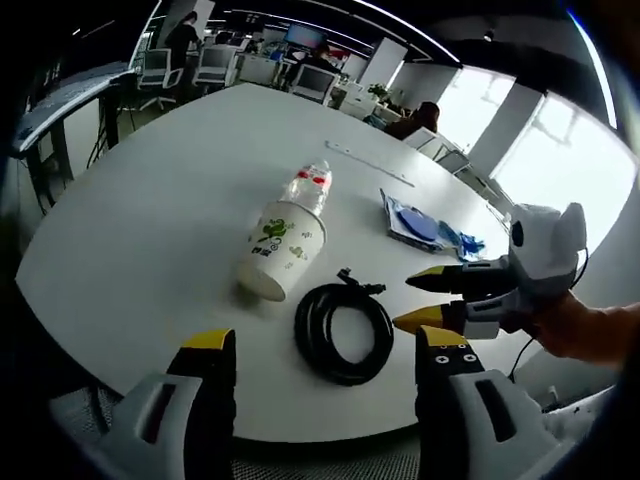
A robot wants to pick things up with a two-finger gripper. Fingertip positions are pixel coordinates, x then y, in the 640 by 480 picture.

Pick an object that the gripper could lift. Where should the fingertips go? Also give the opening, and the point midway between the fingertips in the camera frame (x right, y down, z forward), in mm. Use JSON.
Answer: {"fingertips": [[239, 236], [323, 268]], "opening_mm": 89, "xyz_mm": [-42, 15, 199]}

